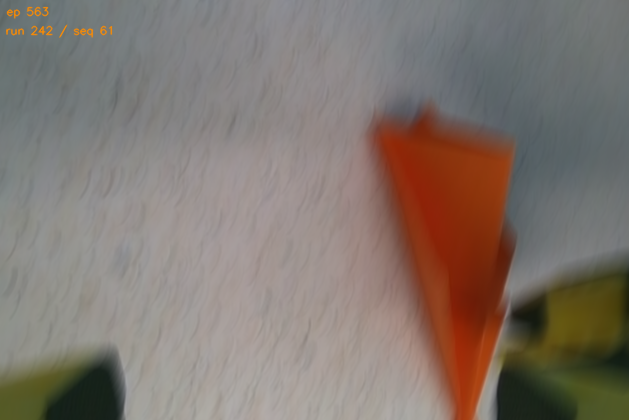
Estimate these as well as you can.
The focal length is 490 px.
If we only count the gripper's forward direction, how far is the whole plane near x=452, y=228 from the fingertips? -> About 16.9cm
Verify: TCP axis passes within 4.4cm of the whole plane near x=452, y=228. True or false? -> False
